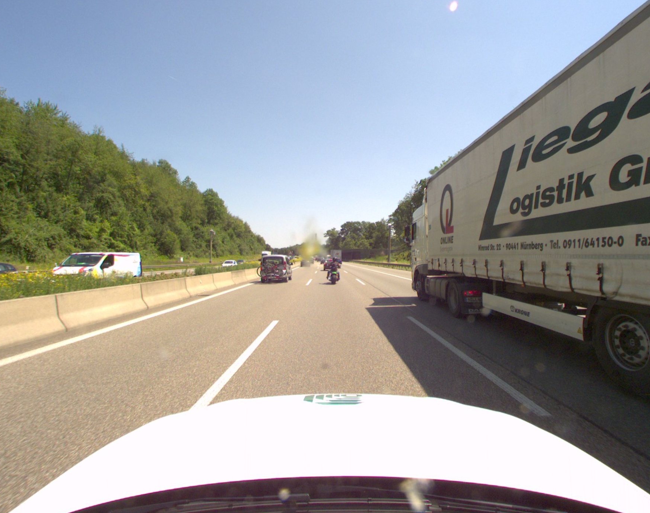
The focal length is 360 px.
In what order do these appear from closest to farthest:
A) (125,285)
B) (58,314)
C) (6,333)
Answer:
(6,333) → (58,314) → (125,285)

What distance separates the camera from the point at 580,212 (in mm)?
4451

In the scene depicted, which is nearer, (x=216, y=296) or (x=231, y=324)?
(x=231, y=324)

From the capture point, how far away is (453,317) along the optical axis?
29.6ft

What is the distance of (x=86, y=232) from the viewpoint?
52.3m

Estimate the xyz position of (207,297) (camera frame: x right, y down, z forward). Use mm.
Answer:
(-4853, 1682, 15087)

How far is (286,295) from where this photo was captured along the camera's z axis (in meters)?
15.1

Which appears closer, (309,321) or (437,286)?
(309,321)

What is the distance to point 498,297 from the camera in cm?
686

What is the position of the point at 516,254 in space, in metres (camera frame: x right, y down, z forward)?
(3.26, -0.04, 6.05)

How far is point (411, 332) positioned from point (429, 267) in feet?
15.2

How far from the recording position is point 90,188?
6126cm

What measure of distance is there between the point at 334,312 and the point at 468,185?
4755 millimetres

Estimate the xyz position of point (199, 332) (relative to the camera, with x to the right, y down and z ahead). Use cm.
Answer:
(-264, 160, 766)

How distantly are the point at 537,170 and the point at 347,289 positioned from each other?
43.1ft

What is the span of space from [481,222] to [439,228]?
289 centimetres

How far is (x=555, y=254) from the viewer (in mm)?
4988

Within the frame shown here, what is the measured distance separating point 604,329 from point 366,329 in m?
4.30

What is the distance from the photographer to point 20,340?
6.67 m

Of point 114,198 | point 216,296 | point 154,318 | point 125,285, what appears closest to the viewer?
point 154,318

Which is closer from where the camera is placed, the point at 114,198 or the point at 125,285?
the point at 125,285

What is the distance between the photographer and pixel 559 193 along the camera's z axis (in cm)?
484

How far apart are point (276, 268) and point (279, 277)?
1.98 feet
